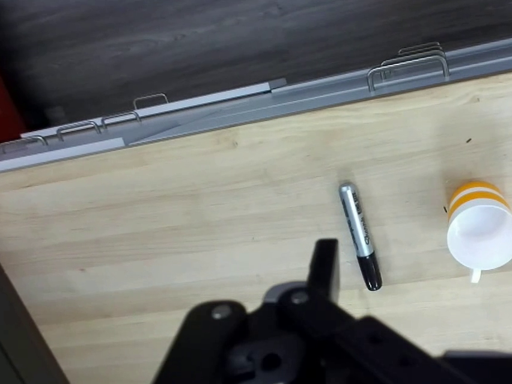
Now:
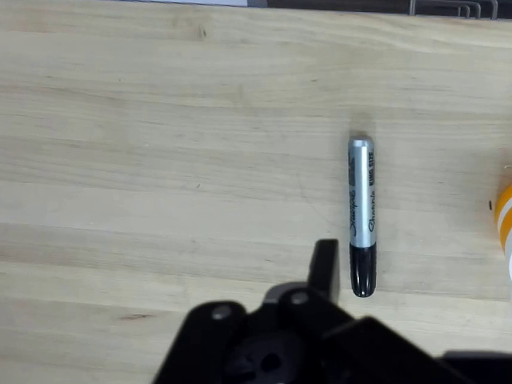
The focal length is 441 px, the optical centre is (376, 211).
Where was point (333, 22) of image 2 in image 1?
[310, 118]
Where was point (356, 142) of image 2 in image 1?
[342, 188]
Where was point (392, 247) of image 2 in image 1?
[387, 252]
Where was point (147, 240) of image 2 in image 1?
[228, 281]
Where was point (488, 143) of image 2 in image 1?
[430, 168]
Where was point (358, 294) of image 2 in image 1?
[371, 289]
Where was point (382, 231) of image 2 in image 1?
[377, 242]
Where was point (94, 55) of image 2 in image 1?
[176, 171]
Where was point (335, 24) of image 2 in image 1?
[312, 119]
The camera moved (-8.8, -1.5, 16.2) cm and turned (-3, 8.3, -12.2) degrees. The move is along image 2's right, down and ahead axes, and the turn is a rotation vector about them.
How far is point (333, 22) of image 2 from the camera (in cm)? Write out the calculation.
Same point in image 1: (310, 118)
Lens distortion: small
With the camera's turn undone = (310, 118) rotated by (3, -8.3, 12.2) degrees = (267, 71)
Disparity in x = 267 − 333 = -66 px
Pixels from centre = 267 − 376 = -109 px
Depth = (focal length × move right − pixels from centre × move ahead) ÷ disparity = (441 × (-8.8) − (-109) × 16.2) ÷ (-66) = (-3880.8 − (-1765.8)) ÷ (-66) = -2115 ÷ (-66) = 32.0 cm
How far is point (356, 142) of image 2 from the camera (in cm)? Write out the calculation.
Same point in image 1: (342, 188)
Lens distortion: small
With the camera's turn undone = (342, 188) rotated by (3, -8.3, 12.2) degrees = (285, 150)
Disparity in x = 285 − 356 = -71 px
Pixels from centre = 285 − 376 = -91 px
Depth = (focal length × move right − pixels from centre × move ahead) ÷ disparity = (441 × (-8.8) − (-91) × 16.2) ÷ (-71) = (-3880.8 − (-1474.2)) ÷ (-71) = -2406.6 ÷ (-71) = 33.9 cm
